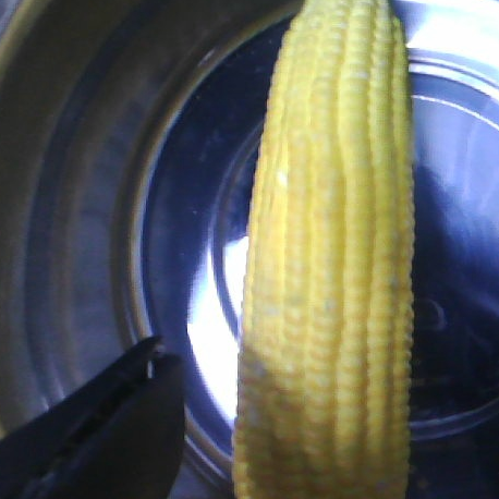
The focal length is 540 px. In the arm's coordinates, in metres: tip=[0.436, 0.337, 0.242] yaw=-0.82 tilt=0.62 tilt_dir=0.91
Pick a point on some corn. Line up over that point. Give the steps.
Corn: at (324, 434)
Spot straight below the gripper: (342, 373)
Error right in the image ≈ -0.004 m
Error up in the image ≈ -0.013 m
Image right, in the arm's axes = (cos(yaw), sin(yaw)) = (cos(-0.82), sin(-0.82)) = (0.682, -0.731)
Image up, in the arm's axes = (-sin(yaw), cos(yaw)) = (0.731, 0.682)
Move = error right × image right + error up × image up = -0.004 × (0.682, -0.731) + (-0.013) × (0.731, 0.682) = (-0.012, -0.006) m
Target = tip + move = (0.436, 0.337) + (-0.012, -0.006) = (0.424, 0.331) m
Length of the move = √((-0.012)² + (-0.006)²) = 0.013 m
Lined up to begin with (within 0.02 m)? 0.013 < 0.02, so yes
